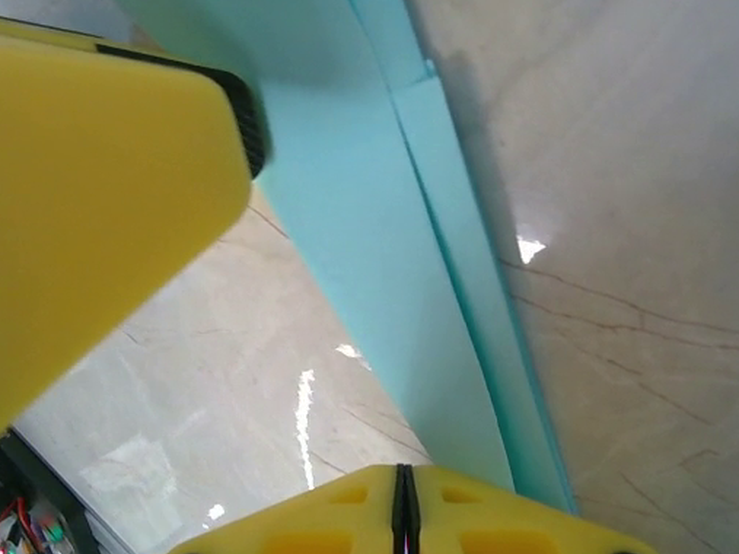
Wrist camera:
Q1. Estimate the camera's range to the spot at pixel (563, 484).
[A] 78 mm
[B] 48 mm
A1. A

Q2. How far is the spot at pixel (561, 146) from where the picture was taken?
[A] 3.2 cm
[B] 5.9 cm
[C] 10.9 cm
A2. B

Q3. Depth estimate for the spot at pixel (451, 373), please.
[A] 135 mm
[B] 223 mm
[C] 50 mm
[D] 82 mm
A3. D

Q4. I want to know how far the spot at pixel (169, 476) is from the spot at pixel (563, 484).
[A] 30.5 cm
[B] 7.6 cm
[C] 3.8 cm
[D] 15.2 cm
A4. D

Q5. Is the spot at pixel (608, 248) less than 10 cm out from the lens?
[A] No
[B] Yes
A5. B

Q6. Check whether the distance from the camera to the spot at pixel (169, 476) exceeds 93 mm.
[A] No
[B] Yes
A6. B

